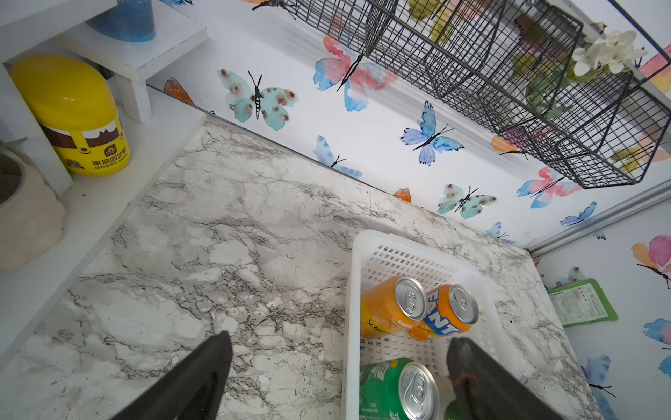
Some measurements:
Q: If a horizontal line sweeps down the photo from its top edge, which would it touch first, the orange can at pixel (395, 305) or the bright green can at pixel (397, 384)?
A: the orange can
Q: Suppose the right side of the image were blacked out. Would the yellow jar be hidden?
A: no
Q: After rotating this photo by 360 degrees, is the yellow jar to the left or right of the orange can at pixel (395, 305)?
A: left
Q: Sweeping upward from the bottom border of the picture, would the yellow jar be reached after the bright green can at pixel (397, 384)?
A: yes
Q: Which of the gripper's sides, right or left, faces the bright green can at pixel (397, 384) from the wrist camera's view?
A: right
